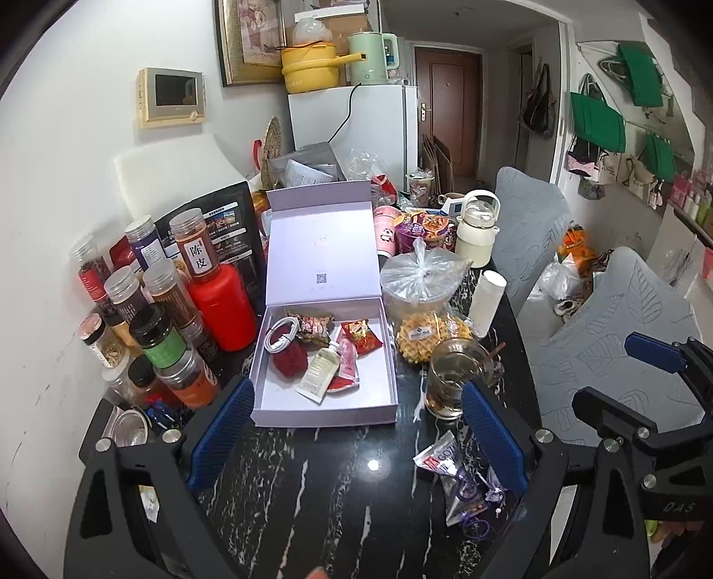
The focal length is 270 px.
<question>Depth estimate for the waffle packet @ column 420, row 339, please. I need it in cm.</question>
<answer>Approximately 44.5 centimeters.</answer>
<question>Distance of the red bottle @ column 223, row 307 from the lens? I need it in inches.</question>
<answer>About 17.0 inches.</answer>
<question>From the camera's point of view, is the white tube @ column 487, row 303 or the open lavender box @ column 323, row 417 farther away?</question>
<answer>The white tube is the more distant one.</answer>
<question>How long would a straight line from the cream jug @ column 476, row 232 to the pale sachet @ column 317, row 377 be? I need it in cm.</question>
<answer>They're about 46.8 centimeters apart.</answer>
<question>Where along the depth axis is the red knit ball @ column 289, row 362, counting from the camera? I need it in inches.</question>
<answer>The red knit ball @ column 289, row 362 sits about 16.7 inches away.</answer>
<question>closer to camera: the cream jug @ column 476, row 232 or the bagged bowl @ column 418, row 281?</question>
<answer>The bagged bowl, I think.</answer>
